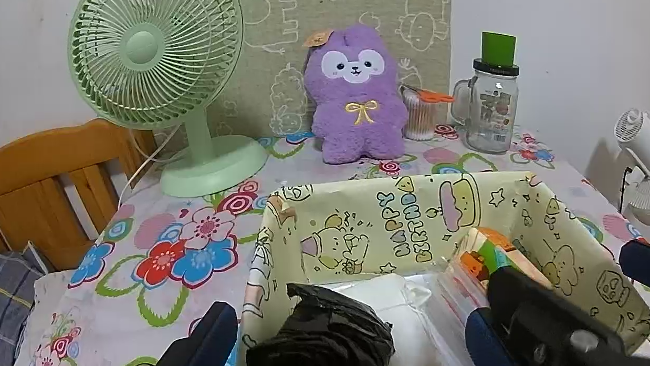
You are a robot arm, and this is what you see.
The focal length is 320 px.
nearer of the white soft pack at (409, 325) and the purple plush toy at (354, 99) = white soft pack
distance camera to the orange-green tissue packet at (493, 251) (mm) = 203
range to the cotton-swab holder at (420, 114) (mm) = 483
